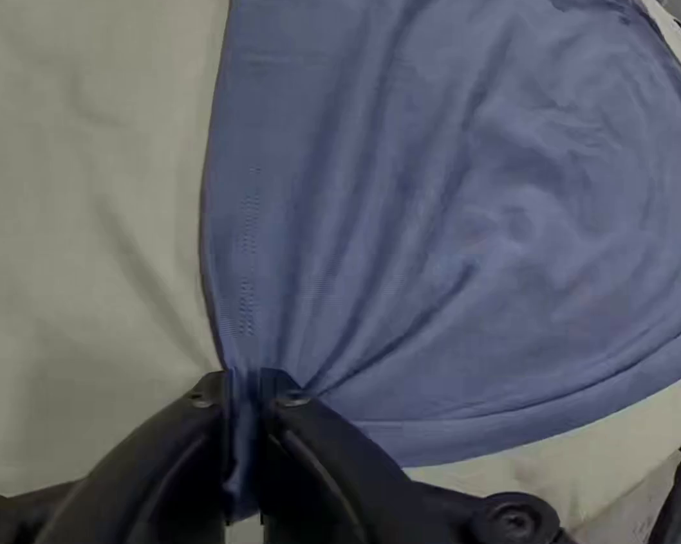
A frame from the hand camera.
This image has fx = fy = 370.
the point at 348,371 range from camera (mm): 151
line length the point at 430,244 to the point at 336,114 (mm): 76
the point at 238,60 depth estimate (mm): 156
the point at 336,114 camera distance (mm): 167
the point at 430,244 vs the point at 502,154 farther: point at 502,154
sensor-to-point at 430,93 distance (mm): 188
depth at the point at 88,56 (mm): 131
